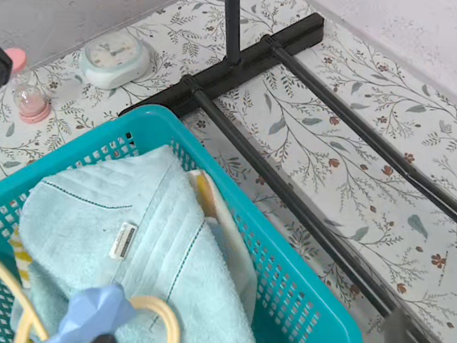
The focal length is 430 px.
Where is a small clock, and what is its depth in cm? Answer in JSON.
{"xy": [116, 58], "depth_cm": 68.9}
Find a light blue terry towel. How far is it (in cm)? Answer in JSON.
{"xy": [82, 203], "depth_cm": 44.5}
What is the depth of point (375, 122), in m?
0.653
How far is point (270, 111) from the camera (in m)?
0.663
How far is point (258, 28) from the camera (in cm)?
79.2
